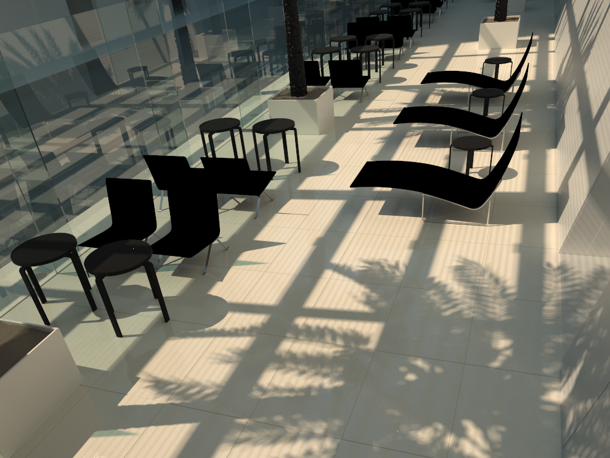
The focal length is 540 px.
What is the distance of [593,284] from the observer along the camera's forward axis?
18.4 feet

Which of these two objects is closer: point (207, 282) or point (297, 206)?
point (207, 282)

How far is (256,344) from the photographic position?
5.24m

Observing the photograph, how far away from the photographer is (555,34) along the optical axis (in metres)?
16.6

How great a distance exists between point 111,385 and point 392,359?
104 inches

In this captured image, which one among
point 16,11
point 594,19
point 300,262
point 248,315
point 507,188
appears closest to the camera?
point 248,315

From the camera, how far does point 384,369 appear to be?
474 cm

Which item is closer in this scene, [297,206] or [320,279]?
[320,279]

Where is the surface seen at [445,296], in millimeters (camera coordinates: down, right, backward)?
(710, 1500, -5681)

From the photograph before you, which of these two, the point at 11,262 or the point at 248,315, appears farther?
the point at 11,262

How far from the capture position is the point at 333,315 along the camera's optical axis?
18.2 ft

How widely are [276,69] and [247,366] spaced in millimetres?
9409

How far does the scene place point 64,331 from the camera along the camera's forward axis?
18.9 feet

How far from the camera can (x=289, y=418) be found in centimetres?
431

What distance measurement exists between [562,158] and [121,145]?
6.42 metres

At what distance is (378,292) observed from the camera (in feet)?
19.2

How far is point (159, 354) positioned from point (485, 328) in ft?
10.6

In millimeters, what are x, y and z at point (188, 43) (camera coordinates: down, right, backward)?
(-3007, -1921, -9626)

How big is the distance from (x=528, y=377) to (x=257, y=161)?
6104mm

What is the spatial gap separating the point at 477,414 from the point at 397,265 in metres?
2.44

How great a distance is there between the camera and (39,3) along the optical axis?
21.7 m

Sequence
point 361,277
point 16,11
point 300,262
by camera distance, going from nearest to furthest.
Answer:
1. point 361,277
2. point 300,262
3. point 16,11

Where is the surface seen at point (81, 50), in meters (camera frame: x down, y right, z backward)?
(-2.20, -2.82, -7.32)
